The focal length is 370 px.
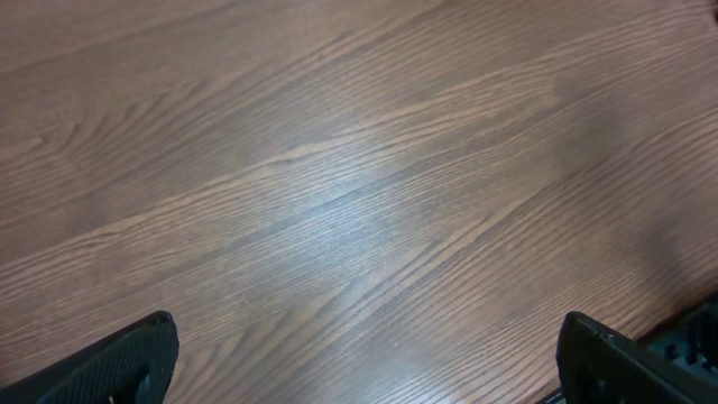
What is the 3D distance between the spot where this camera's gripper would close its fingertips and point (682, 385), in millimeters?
65

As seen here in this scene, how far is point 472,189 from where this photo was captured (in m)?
0.440

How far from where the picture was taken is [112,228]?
1.253 feet

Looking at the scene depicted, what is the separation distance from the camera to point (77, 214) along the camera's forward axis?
380 millimetres

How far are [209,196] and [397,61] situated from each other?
0.929 ft

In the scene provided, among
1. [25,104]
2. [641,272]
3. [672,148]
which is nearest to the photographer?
[25,104]

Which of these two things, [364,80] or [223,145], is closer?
[223,145]

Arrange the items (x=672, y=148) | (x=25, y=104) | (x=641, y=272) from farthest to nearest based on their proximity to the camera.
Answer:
(x=672, y=148) > (x=641, y=272) > (x=25, y=104)

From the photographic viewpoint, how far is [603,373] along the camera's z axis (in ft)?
0.244

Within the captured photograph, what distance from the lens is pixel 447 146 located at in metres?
0.448

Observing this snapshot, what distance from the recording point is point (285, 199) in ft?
1.346

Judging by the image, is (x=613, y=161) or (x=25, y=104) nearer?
(x=25, y=104)

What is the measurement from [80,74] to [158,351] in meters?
0.465

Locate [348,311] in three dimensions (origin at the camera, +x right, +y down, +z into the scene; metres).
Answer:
(-0.013, 0.117, 0.393)

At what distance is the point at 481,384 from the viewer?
0.395 m

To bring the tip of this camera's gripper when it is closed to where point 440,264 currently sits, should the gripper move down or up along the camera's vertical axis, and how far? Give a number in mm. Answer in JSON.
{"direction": "down", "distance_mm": 37}

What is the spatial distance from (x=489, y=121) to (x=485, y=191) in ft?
0.303

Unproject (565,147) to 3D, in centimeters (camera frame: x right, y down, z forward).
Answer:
(26.6, -7.1, 46.8)

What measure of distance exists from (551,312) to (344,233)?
0.257 meters

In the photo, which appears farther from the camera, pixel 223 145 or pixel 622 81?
pixel 622 81

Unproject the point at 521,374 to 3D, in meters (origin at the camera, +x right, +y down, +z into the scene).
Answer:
(0.179, 0.191, 0.402)

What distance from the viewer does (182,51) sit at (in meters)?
0.433

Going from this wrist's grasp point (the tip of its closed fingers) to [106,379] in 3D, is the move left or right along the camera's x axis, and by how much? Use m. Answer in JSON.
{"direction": "left", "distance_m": 0.046}

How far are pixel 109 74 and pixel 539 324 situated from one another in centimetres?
57.3

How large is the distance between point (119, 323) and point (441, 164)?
38.8cm

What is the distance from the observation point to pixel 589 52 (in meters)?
0.504

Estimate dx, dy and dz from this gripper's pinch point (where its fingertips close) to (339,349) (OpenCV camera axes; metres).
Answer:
(-0.021, 0.122, 0.289)
